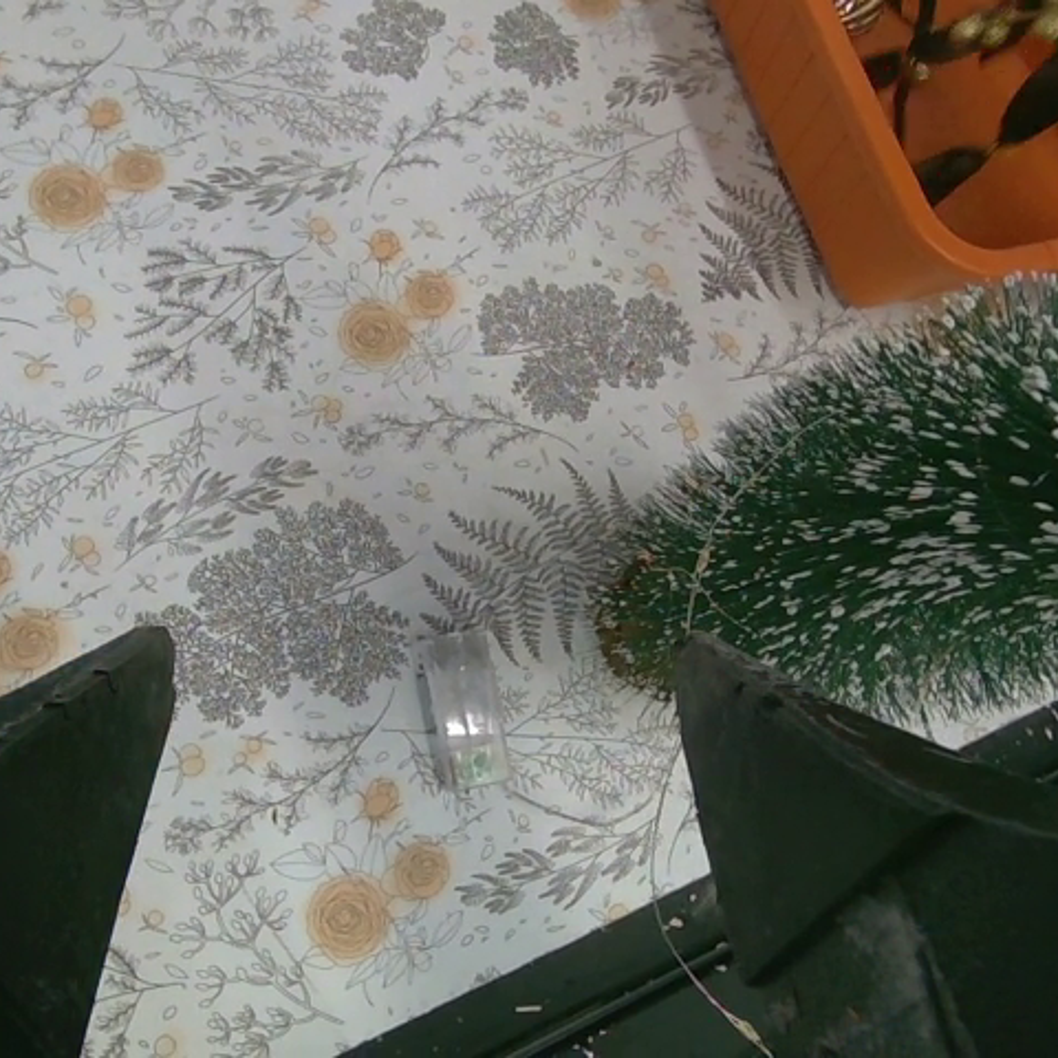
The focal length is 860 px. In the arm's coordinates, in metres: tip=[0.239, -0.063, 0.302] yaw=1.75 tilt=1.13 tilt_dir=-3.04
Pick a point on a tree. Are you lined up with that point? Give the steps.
Tree: pixel (902, 530)
Where the gripper would land if it went straight down: (322, 722)
Gap right in the picture ≈ 0.097 m
Gap up in the picture ≈ 0.026 m
Picture right, in the arm's axes = (cos(yaw), sin(yaw)) = (cos(1.75), sin(1.75)) = (-0.178, 0.984)
Picture up, in the arm's axes = (-sin(yaw), cos(yaw)) = (-0.984, -0.178)
Move = gap right · picture right + gap up · picture up = 0.097 · (-0.178, 0.984) + 0.026 · (-0.984, -0.178) = (-0.043, 0.091) m
New position = tip + move = (0.239, -0.063) + (-0.043, 0.091) = (0.196, 0.028) m
Distance to move = √((-0.043)² + 0.091²) = 0.101 m
Lined up (within 0.02 m)? 0.101 ≥ 0.02, so no
